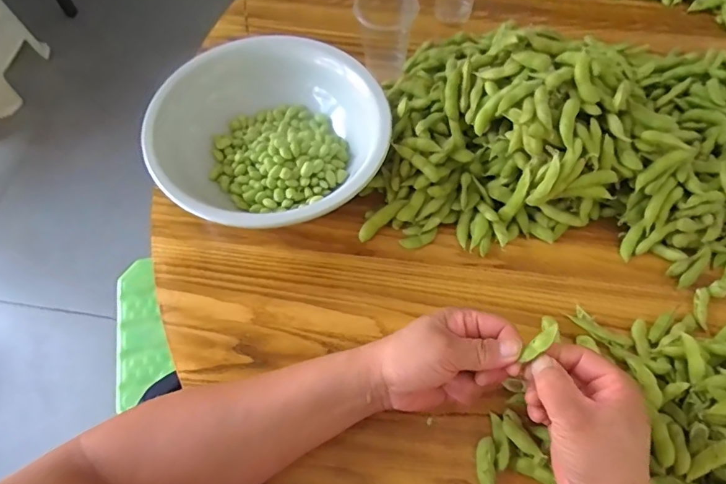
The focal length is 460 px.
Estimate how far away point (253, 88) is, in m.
0.397
